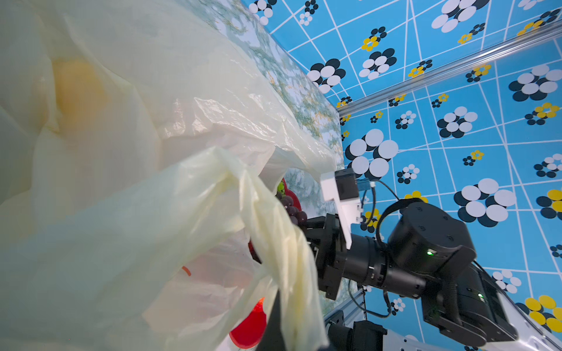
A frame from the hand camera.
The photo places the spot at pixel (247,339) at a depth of 0.268 m.
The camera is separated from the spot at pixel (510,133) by 0.620 m.
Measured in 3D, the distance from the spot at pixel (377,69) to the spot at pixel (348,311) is 0.800 m.
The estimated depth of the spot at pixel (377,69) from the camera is 0.749 m.
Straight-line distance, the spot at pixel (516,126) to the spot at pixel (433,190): 0.297 m.
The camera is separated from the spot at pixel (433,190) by 0.704 m.
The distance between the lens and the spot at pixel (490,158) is 0.634 m.
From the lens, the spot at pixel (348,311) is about 0.632 m away.
